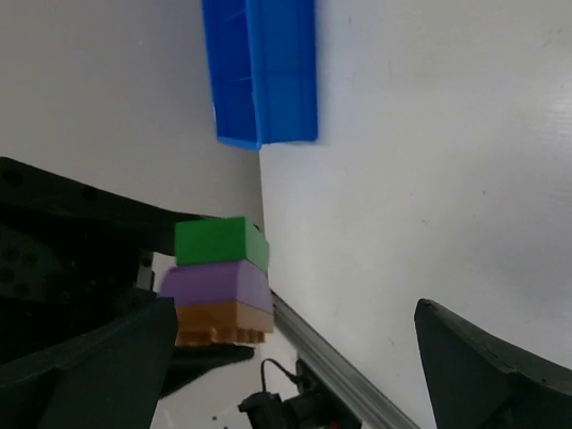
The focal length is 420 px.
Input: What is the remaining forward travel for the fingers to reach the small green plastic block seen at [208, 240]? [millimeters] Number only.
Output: 37
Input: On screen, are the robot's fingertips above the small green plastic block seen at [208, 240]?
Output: no
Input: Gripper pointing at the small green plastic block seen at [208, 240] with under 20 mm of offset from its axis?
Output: no
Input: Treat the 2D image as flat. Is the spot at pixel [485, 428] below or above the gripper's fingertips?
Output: below
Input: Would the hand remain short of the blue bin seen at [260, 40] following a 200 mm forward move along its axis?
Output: yes
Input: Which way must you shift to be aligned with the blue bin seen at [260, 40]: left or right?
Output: left
